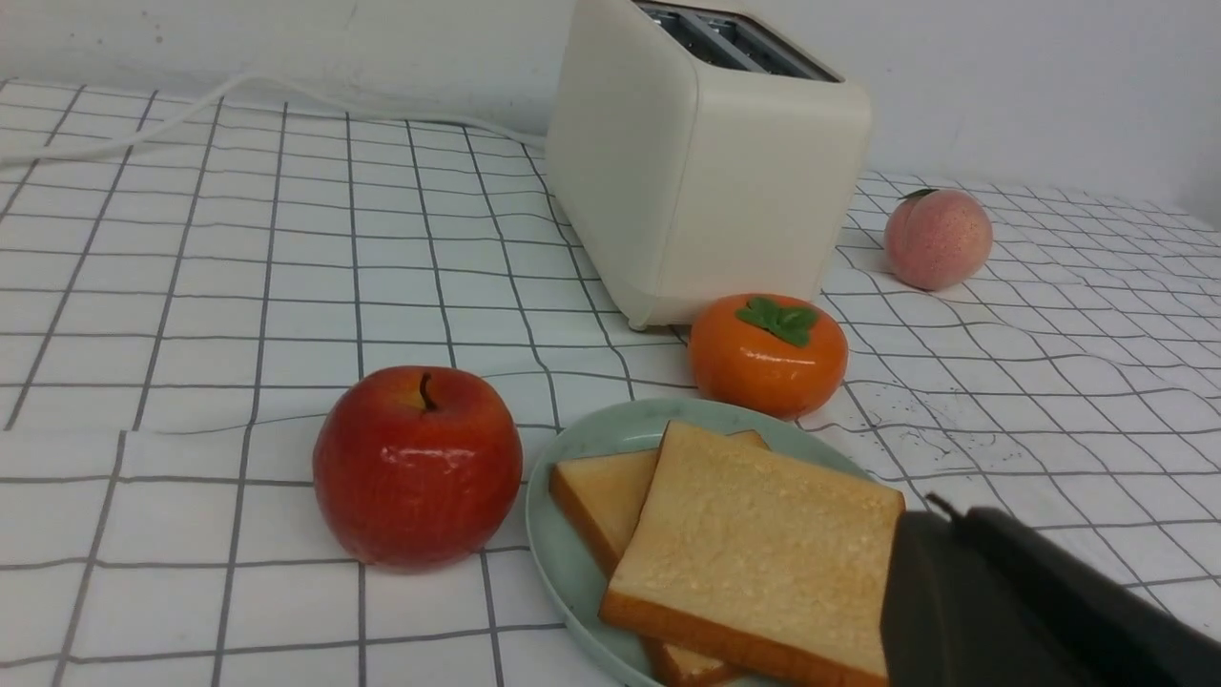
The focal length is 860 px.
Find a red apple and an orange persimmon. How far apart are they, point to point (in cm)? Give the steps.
Red apple: pixel (417, 467), depth: about 30.5 cm
Orange persimmon: pixel (768, 352), depth: about 45.1 cm
Gap across the image: about 15.6 cm
Depth gap = 45.1 - 30.5 = 14.6 cm
Straight-line distance = sqrt(gap across the image^2 + depth gap^2) = sqrt(15.6^2 + 14.6^2) = 21.4 cm
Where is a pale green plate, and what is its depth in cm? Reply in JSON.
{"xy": [573, 448], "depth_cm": 41.1}
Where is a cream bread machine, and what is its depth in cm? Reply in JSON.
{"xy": [706, 172], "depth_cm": 44.9}
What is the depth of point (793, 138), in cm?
45.5
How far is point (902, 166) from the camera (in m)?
0.93
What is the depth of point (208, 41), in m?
0.68
